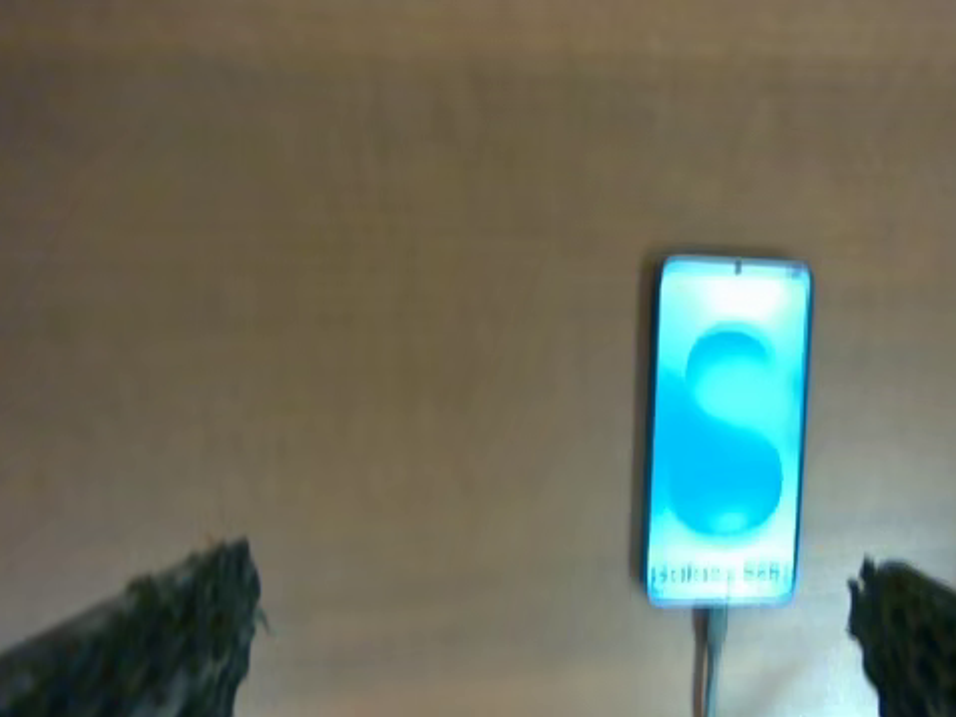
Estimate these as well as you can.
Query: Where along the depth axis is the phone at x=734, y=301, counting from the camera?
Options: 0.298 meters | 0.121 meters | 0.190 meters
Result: 0.298 meters
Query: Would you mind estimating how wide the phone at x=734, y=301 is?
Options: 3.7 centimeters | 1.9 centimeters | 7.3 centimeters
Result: 7.3 centimeters
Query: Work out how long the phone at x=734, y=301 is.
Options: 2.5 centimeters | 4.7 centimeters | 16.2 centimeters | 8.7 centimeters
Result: 16.2 centimeters
